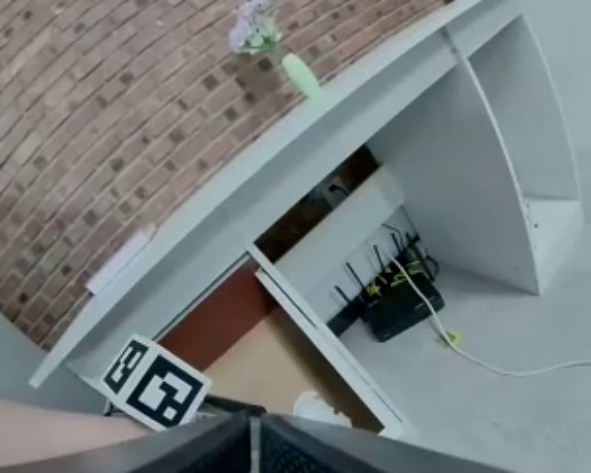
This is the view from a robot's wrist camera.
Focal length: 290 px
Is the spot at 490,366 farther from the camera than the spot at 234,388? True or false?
true
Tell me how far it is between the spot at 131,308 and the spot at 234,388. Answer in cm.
25 centimetres
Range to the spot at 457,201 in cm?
84 centimetres
